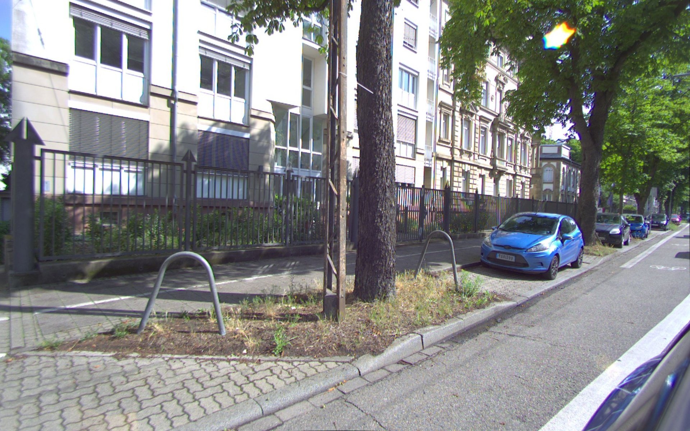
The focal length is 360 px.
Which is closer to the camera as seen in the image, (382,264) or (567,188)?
(382,264)

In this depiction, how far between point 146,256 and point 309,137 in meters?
12.0

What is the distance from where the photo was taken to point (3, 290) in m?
5.12

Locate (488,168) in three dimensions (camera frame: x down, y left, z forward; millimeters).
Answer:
(-3476, -12664, 30476)

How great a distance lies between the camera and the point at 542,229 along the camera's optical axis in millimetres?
8922

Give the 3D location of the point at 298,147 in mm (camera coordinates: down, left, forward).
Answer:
(-3544, 2399, 20547)

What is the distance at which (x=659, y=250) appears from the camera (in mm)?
14554

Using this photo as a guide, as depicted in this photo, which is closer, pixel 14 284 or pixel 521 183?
pixel 14 284

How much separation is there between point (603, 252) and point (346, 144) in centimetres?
1178

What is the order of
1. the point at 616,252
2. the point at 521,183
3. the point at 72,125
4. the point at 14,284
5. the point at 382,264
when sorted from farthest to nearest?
the point at 521,183 → the point at 616,252 → the point at 72,125 → the point at 382,264 → the point at 14,284

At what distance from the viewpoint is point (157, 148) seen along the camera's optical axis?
39.8 feet

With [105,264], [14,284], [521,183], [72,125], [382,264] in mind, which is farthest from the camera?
[521,183]

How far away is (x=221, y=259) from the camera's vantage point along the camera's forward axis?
24.8 ft

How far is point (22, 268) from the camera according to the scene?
540 cm

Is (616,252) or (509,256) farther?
(616,252)

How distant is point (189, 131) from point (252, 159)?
2.68 m

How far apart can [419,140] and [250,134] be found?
39.9 feet

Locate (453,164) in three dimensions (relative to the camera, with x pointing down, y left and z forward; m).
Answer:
(-3.28, -8.30, 26.13)

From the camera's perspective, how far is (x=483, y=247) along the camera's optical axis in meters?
9.00

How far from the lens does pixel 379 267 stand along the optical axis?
7781 millimetres

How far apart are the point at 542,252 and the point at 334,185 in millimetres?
6036

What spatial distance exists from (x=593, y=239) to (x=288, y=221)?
11.4 m

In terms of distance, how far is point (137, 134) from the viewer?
11.8 meters
